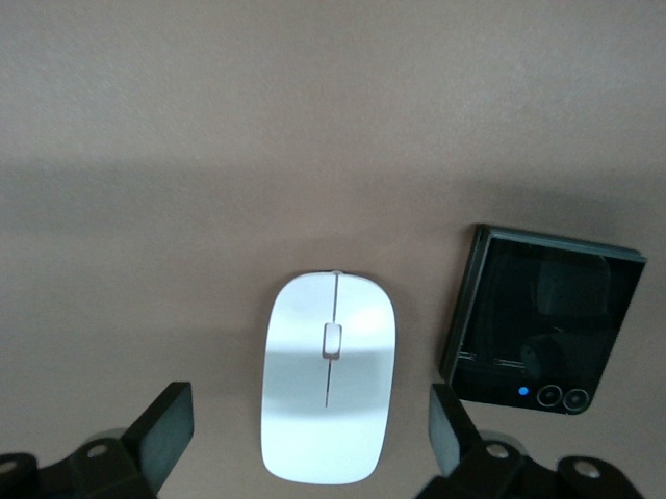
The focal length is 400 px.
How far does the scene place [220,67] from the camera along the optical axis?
16.3 centimetres

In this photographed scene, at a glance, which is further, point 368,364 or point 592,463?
point 368,364

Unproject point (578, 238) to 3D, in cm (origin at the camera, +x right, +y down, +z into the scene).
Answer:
(11.1, -0.7, 18.3)

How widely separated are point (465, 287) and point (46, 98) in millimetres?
195

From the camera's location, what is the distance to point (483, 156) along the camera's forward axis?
174 mm

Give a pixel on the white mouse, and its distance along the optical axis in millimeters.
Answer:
(330, 390), 179 millimeters

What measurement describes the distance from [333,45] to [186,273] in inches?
4.60

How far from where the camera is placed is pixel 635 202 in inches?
7.07

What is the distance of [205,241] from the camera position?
0.180 metres

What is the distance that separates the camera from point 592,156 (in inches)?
6.87

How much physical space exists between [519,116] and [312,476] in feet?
0.629

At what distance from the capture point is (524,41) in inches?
6.43

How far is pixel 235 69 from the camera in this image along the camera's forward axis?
16.3 cm

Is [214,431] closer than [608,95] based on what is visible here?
No

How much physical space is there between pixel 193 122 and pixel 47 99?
2.36 inches

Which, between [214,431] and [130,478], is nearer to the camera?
[130,478]

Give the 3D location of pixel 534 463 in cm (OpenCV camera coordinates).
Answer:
(5.4, 5.7, 10.9)

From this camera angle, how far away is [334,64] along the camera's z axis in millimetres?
164
